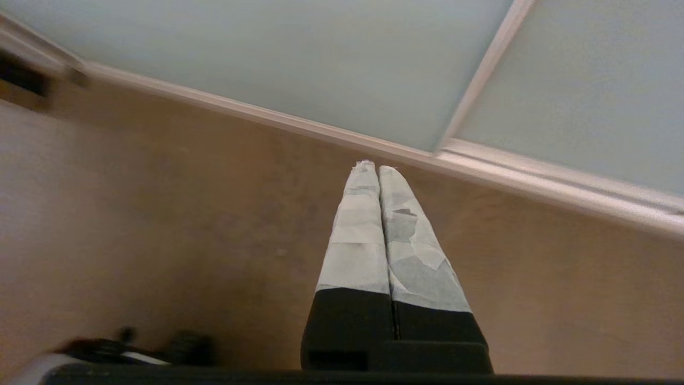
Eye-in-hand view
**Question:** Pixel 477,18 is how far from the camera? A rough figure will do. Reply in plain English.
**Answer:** Depth: 33 cm.

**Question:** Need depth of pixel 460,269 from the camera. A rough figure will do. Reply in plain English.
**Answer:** Its depth is about 74 cm.

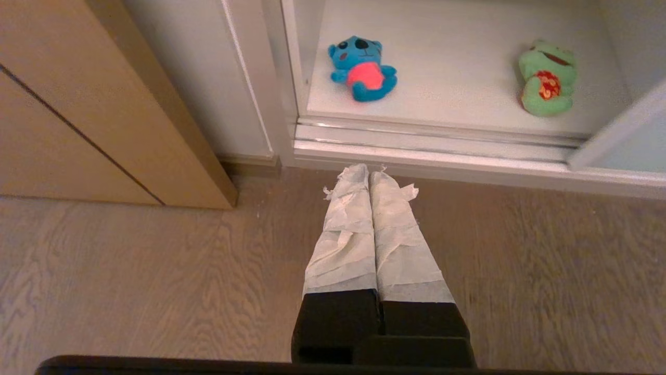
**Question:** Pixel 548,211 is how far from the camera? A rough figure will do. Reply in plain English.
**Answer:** Depth: 78 cm.

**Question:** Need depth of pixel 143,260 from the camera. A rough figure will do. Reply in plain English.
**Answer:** Its depth is about 73 cm.

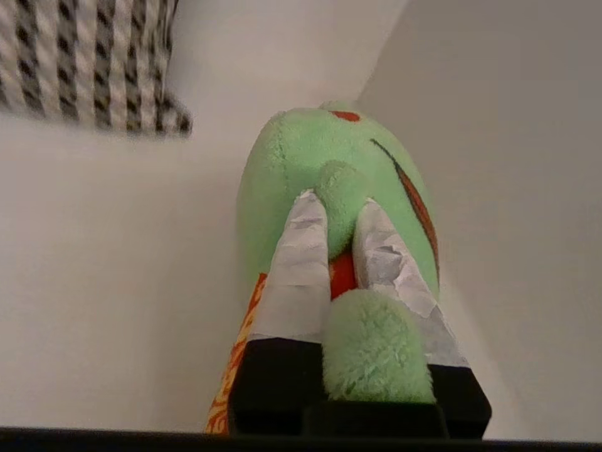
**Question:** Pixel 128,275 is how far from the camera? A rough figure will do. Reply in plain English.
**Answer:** Depth: 26 cm.

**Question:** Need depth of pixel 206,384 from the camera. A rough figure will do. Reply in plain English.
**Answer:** Its depth is about 23 cm.

